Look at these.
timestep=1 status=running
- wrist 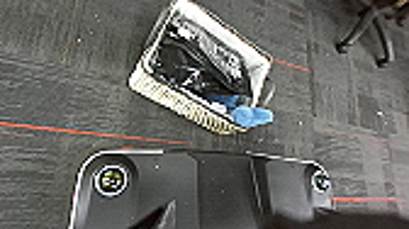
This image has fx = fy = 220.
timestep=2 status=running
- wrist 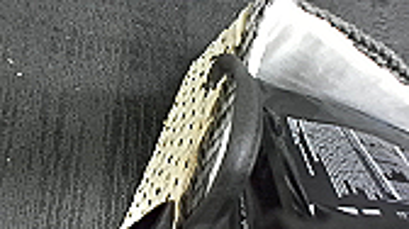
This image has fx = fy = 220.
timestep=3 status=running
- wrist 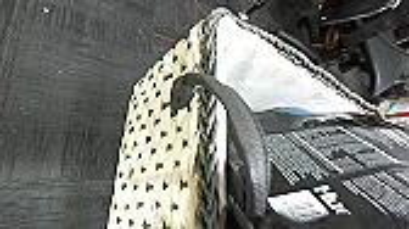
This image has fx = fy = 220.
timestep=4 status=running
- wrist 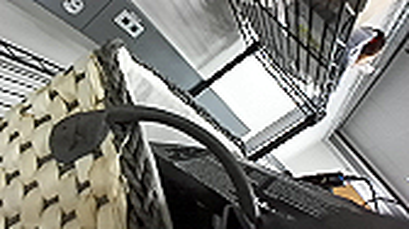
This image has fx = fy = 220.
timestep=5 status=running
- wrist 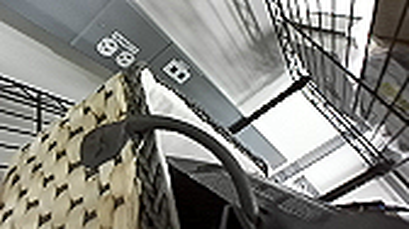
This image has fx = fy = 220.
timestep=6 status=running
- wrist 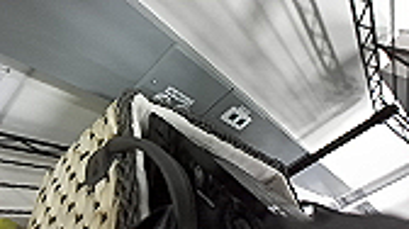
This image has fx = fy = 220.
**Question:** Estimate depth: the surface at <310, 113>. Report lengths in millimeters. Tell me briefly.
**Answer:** The camera is 577 millimetres from the surface at <310, 113>.

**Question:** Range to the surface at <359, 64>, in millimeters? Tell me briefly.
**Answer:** Approximately 491 millimetres.

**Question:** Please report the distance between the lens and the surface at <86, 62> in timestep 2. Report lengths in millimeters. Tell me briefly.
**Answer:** Approximately 277 millimetres.

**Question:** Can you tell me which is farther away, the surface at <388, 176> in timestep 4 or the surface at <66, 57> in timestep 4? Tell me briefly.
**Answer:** The surface at <388, 176> in timestep 4 lies farther out.

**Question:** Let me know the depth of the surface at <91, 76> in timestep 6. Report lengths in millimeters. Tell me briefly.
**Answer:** Around 266 millimetres.

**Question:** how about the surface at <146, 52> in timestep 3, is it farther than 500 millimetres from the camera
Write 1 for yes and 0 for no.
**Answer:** 1

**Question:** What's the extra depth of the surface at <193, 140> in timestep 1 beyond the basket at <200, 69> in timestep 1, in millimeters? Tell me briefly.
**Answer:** Depth difference is 233 millimetres.

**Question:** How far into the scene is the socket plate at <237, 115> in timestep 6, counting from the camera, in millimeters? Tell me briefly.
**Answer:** Depth: 405 millimetres.

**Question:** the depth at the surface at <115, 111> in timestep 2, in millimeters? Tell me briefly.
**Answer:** Maybe 282 millimetres.

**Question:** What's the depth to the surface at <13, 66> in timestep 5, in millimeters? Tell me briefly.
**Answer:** 385 millimetres or so.

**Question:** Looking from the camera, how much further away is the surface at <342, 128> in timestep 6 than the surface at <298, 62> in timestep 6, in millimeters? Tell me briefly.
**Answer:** That's about 261 millimetres.

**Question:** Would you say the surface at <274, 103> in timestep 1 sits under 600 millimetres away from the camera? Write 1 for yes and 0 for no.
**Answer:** 0

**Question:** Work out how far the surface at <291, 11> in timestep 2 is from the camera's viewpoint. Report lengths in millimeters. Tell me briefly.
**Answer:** I'd say 176 millimetres.

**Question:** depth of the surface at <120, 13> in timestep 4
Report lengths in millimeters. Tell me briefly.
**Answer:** 474 millimetres from the camera.

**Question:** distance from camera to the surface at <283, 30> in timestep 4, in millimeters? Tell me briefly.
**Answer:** Estimated at 443 millimetres.

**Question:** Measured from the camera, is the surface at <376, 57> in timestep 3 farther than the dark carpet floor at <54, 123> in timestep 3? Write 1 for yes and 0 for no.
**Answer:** 1

